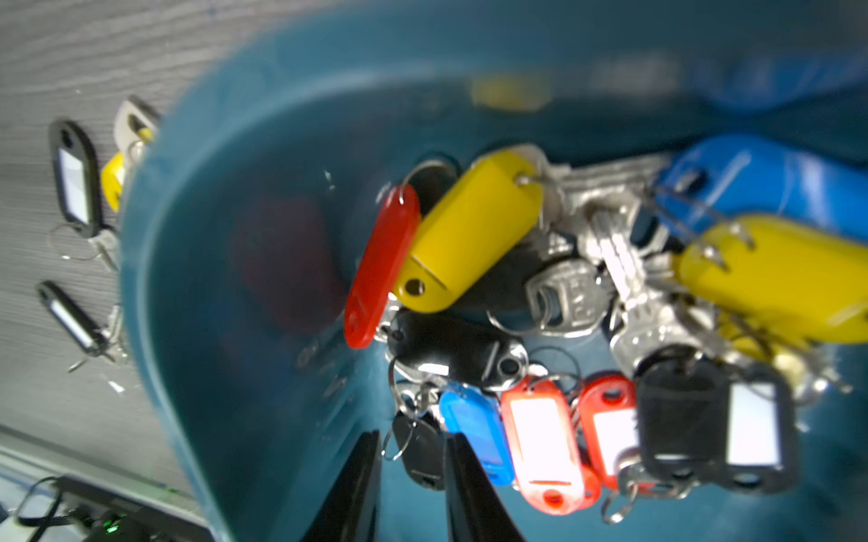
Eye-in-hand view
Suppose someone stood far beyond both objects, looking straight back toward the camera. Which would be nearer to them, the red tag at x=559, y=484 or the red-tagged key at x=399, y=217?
The red tag.
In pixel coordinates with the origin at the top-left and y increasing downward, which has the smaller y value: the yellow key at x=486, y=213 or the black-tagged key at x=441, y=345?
The yellow key.
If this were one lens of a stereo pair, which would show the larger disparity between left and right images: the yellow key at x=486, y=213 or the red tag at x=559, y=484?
The yellow key.
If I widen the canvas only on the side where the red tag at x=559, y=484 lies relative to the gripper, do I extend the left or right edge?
Right.
